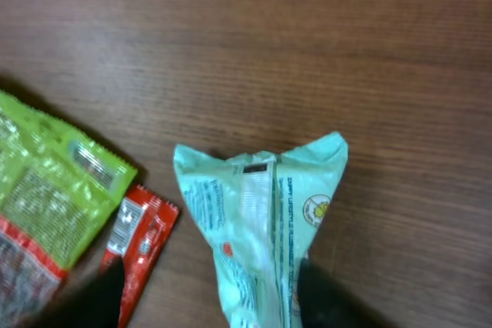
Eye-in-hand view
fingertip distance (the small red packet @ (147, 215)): 8.8 centimeters
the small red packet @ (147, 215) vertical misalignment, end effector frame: down 3.0 centimeters
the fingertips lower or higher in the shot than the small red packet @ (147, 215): lower
